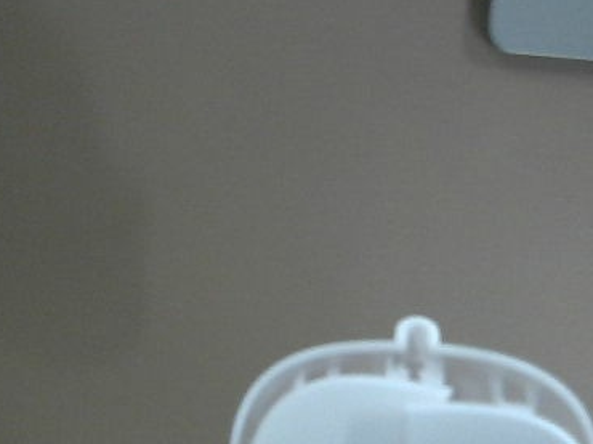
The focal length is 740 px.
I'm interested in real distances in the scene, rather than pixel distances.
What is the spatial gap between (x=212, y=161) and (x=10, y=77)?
65 millimetres

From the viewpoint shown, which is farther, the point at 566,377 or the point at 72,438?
the point at 566,377

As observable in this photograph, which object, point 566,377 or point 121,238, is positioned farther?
point 566,377

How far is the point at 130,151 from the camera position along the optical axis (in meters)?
0.24

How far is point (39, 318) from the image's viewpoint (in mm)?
245

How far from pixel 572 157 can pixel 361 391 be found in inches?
6.55

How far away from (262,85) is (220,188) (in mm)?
36

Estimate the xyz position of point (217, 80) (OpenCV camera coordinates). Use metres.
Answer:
(-0.025, -0.045, 0.239)

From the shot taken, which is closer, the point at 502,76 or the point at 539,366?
the point at 502,76

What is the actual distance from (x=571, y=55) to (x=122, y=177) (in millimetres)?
164

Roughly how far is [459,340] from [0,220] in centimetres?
17.0

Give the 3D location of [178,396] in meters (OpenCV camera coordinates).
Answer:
(-0.041, 0.061, 0.264)

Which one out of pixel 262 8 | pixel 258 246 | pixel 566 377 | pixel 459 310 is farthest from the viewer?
pixel 566 377

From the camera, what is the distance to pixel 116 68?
230 mm

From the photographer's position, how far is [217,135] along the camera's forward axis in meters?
0.24

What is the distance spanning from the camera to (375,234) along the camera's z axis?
0.27 meters

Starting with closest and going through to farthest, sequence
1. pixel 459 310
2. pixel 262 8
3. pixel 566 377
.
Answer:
pixel 262 8 → pixel 459 310 → pixel 566 377

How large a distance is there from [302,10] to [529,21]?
0.08 meters

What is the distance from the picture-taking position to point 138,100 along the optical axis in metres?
0.23

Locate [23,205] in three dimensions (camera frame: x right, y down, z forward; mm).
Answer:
(-84, -5, 235)

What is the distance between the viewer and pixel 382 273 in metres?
0.27

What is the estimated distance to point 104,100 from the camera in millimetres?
232

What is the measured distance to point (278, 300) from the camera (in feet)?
0.87
